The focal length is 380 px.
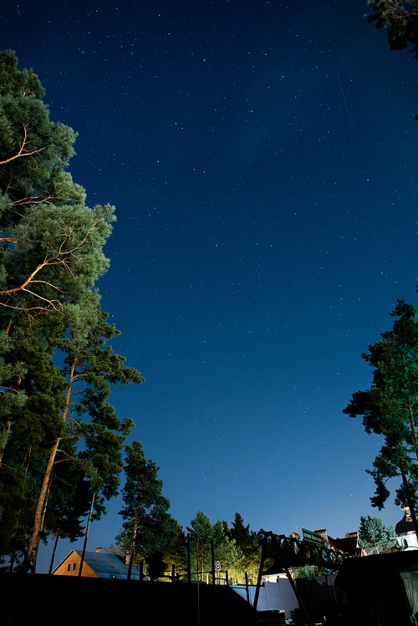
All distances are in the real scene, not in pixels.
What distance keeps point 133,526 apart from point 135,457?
6.12 m

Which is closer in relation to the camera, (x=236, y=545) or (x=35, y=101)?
(x=35, y=101)

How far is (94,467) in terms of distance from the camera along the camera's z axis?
19312 millimetres

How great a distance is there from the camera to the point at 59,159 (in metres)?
15.9

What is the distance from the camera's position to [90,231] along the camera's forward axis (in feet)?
45.8

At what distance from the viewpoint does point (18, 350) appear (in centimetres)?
1591

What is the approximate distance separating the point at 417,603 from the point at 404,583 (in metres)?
0.71

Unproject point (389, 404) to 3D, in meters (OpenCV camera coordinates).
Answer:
(8.80, 4.43, 18.23)

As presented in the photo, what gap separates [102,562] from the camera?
42.4m

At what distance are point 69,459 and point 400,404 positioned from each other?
17.6m

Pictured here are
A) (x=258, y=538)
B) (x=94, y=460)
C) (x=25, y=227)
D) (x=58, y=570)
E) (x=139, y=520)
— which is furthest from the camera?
(x=258, y=538)

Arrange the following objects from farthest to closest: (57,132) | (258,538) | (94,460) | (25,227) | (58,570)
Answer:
(258,538)
(58,570)
(94,460)
(57,132)
(25,227)

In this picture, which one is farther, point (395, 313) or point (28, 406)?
point (395, 313)

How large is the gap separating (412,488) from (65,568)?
46073mm

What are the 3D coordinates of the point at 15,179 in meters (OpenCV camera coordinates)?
(-7.87, -5.44, 15.26)

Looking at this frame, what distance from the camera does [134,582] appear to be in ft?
47.6

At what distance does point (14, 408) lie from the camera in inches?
608

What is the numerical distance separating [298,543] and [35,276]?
1522 centimetres

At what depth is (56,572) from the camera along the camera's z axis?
155 ft

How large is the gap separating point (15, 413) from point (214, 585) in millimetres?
10633

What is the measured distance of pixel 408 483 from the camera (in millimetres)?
17047

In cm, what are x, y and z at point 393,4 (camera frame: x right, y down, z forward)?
(560, -937, 1140)
